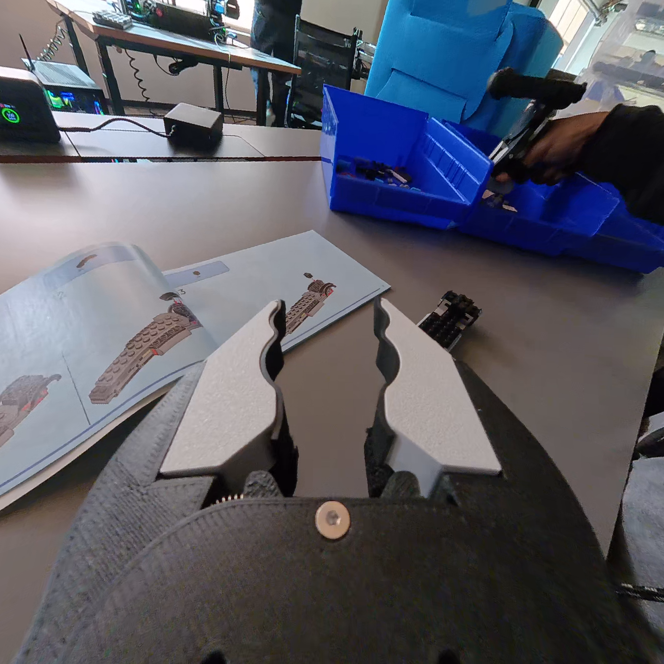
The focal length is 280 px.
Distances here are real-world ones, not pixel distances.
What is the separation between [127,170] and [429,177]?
466mm

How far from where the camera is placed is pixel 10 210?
0.249 m

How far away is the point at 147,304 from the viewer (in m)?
0.172

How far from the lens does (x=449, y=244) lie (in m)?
0.416

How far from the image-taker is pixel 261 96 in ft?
7.279

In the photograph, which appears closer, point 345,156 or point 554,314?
point 554,314

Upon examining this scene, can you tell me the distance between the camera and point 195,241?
282 mm

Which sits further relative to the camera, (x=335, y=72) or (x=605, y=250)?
(x=335, y=72)

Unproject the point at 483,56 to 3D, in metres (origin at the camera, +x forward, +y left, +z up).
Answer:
(0.510, -0.278, 0.504)

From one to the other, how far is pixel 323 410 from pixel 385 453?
12.1cm

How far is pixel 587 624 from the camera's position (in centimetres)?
4.2

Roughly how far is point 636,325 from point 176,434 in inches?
21.88

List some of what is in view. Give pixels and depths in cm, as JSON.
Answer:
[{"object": "desk", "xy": [215, 208], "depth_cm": 33.1}, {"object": "black box", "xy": [194, 123], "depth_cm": 43.0}, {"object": "small black build", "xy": [451, 318], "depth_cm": 27.4}, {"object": "open booklet", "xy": [108, 323], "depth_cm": 16.2}, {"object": "blue chair", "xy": [449, 54], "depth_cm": 53.6}]

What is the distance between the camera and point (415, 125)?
554 millimetres

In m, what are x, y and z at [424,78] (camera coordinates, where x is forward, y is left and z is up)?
(0.578, -0.193, 0.526)

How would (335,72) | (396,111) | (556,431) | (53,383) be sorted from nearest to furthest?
1. (53,383)
2. (556,431)
3. (396,111)
4. (335,72)

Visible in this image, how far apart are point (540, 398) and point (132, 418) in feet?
1.020

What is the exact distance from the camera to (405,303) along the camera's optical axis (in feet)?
0.969
